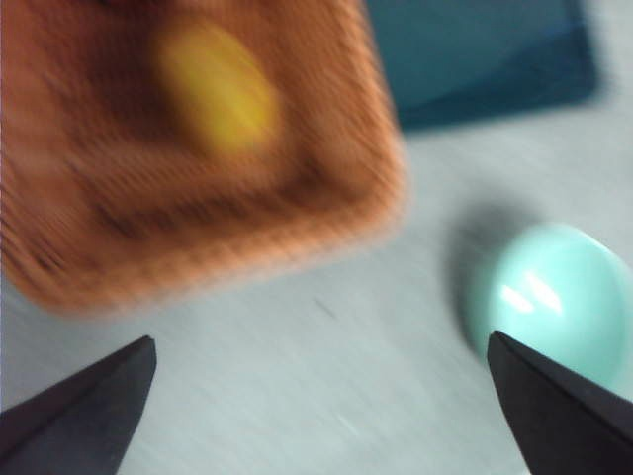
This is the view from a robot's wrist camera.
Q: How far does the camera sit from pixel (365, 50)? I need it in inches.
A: 9.7 inches
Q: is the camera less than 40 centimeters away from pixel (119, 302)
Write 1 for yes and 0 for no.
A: 1
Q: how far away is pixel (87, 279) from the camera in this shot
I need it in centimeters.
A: 19.4 centimeters
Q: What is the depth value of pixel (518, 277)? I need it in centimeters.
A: 34.3 centimeters
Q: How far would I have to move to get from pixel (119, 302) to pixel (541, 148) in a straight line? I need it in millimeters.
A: 329 millimeters
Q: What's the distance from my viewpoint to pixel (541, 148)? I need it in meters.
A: 0.365 meters
